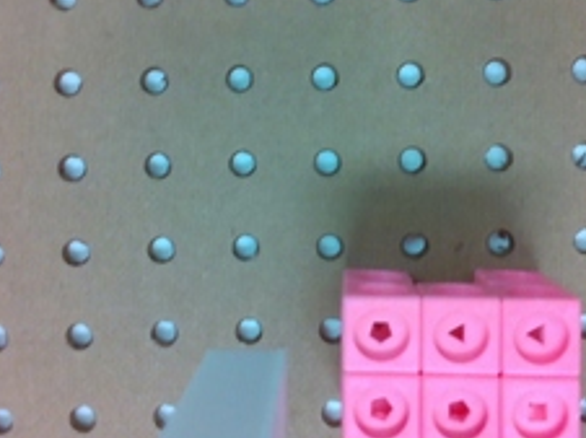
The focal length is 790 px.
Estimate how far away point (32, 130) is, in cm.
23.1
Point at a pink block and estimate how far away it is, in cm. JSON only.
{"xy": [379, 418], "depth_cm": 19.7}
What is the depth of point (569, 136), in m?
0.229
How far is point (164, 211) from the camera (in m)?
0.230
